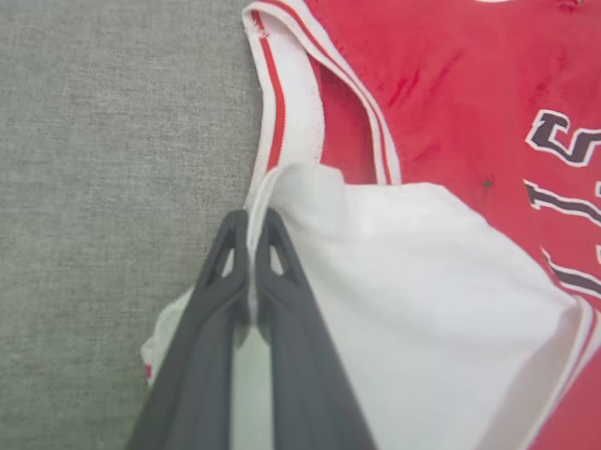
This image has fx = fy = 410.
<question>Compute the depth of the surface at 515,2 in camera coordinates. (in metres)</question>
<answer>0.223 m</answer>
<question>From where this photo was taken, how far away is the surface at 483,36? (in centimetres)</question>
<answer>20.3 cm</answer>
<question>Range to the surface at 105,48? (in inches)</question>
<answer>6.2 in</answer>
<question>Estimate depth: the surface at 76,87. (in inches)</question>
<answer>5.9 in</answer>
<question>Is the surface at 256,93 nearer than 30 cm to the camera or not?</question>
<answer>yes</answer>
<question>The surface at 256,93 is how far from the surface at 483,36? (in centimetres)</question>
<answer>12.2 cm</answer>
